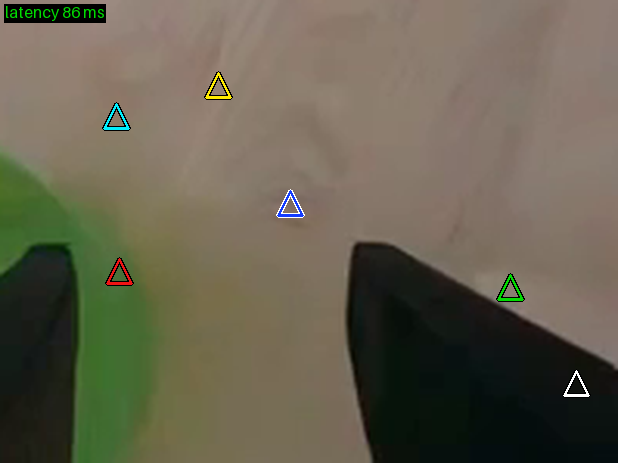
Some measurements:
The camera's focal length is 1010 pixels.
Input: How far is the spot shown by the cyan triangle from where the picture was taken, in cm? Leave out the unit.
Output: 30.1
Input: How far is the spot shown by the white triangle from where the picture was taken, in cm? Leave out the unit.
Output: 8.0
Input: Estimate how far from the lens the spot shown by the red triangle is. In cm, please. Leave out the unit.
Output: 29.7
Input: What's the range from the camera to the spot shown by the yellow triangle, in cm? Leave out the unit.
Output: 29.3
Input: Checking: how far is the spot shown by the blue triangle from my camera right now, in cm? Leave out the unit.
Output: 28.6
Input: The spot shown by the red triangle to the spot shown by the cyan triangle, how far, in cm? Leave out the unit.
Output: 4.7
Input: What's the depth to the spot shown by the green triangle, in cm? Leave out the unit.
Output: 27.0
